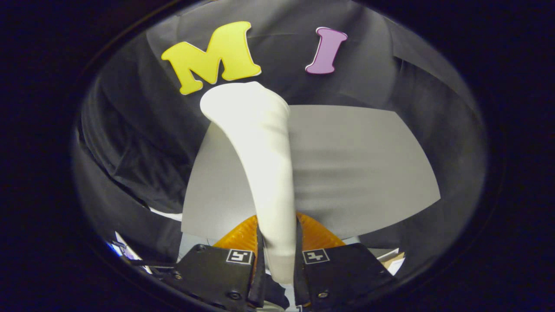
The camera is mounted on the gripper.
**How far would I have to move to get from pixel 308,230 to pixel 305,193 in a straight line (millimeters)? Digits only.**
95

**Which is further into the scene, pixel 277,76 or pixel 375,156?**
pixel 277,76

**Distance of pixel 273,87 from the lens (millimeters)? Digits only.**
578

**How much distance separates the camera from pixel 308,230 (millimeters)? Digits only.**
100

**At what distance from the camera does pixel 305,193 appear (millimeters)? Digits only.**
193

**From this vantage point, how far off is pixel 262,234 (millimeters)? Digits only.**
100

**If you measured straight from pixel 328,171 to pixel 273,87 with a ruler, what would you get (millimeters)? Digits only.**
556

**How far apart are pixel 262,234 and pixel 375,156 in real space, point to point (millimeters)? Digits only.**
235

